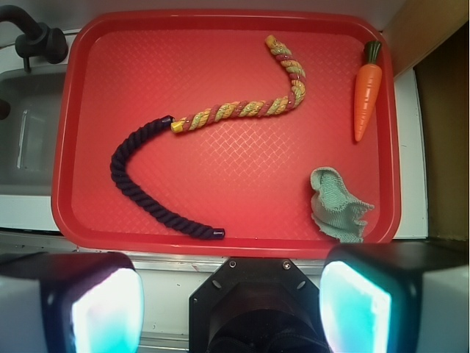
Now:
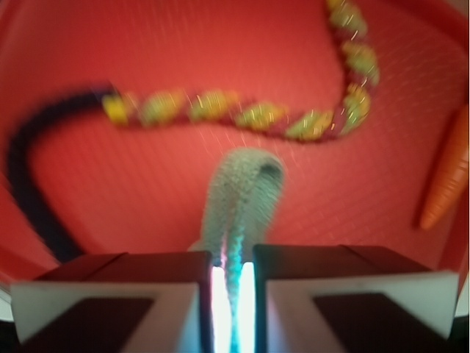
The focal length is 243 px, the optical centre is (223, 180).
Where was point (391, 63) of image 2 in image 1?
[311, 62]
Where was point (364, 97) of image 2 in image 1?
[300, 84]
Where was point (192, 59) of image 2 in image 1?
[205, 90]
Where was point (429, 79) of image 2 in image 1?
[335, 63]
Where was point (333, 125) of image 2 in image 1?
[290, 102]
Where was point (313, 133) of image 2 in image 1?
[281, 109]
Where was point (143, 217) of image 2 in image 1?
[202, 182]
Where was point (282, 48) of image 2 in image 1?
[251, 72]
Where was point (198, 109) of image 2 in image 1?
[217, 115]
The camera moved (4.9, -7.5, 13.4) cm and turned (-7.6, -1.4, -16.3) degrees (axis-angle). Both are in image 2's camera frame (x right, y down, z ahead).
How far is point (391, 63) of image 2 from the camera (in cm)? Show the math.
Same point in image 1: (311, 62)
Lens distortion: too large to triangulate
Depth: about 17.8 cm
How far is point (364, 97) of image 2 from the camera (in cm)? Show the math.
Same point in image 1: (300, 84)
Lens distortion: too large to triangulate
Depth: about 17.8 cm
